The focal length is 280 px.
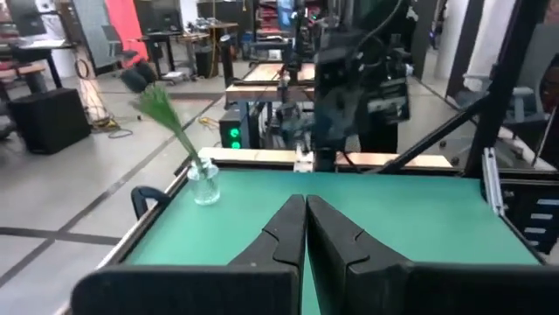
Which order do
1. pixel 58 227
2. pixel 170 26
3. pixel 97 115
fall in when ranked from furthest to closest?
pixel 170 26 > pixel 97 115 > pixel 58 227

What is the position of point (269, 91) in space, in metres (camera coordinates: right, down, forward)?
(-0.071, -0.413, 1.708)

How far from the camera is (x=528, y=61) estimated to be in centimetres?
229.4

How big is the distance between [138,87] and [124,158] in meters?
2.677

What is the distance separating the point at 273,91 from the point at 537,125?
2333mm

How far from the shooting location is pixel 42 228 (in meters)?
1.904

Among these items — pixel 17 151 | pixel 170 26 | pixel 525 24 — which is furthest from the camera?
pixel 170 26

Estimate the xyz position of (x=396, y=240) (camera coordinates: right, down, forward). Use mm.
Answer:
(220, 152, 535)

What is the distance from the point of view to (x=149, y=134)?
3.381 metres

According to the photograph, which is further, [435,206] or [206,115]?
[206,115]

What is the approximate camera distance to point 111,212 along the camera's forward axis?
2.056 meters

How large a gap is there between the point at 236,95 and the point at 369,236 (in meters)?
1.738

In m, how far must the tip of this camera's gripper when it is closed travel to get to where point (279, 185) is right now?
0.604

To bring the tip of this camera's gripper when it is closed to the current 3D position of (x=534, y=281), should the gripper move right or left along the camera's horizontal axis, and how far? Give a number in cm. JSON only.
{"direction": "right", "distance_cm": 2.2}

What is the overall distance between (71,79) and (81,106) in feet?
3.647

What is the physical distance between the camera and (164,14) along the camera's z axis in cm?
492.3

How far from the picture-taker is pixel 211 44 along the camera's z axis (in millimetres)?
5214

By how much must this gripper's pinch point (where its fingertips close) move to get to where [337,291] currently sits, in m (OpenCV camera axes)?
(0.003, 0.012, -0.043)

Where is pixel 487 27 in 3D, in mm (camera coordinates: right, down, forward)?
(2182, -1398, 2957)

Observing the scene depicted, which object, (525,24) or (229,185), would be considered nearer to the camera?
(525,24)

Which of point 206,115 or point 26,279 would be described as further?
point 206,115

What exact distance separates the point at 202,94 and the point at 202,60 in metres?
0.978

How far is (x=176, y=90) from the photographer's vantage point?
5107mm

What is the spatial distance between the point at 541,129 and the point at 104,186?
12.500 ft

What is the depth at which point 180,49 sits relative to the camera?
561.5cm

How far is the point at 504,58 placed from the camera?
557 mm

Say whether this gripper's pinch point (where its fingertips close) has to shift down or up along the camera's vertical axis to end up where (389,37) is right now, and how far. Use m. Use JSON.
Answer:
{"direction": "up", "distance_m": 0.188}
